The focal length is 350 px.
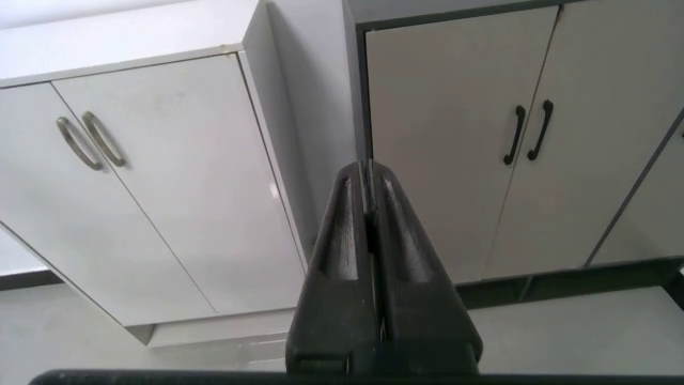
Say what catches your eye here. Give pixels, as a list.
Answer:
- white cabinet [160,183]

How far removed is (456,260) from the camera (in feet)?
2.65
